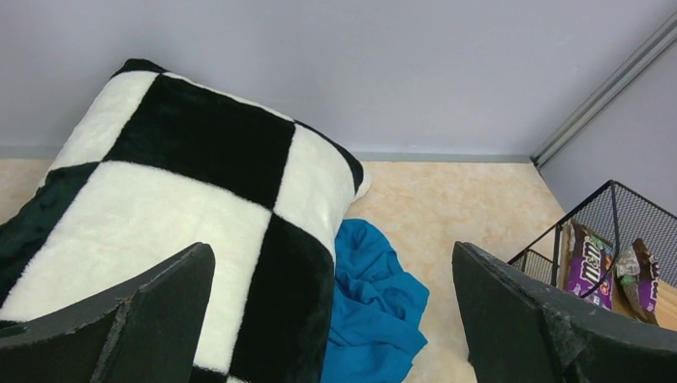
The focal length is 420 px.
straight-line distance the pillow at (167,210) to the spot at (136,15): 0.275 metres.
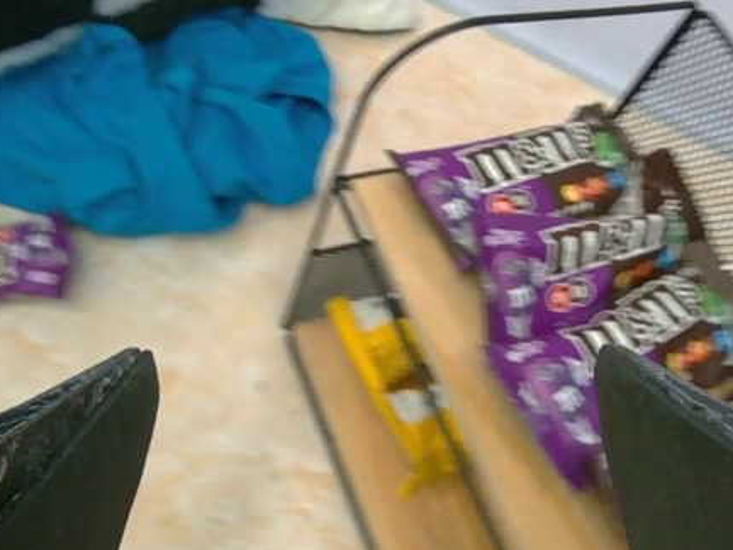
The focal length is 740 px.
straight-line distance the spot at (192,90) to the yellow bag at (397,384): 0.235 metres.
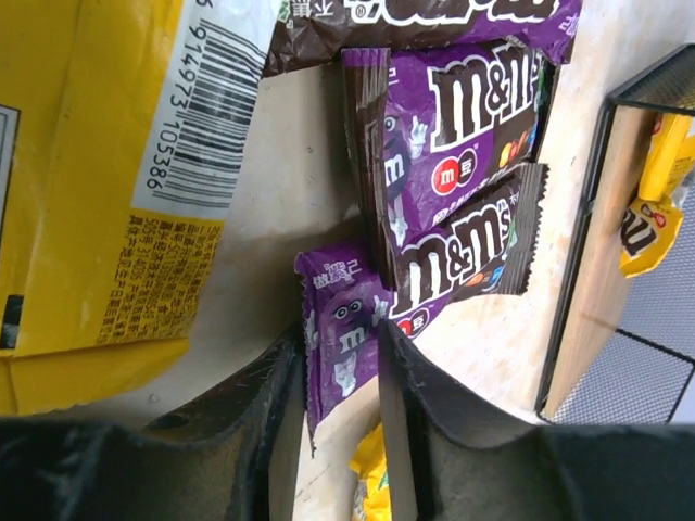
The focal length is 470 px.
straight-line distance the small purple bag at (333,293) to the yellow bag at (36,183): 0.073 metres.
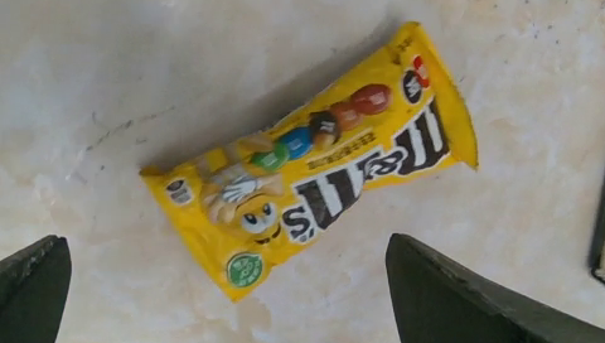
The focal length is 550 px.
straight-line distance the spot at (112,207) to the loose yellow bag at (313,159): 0.073 metres.
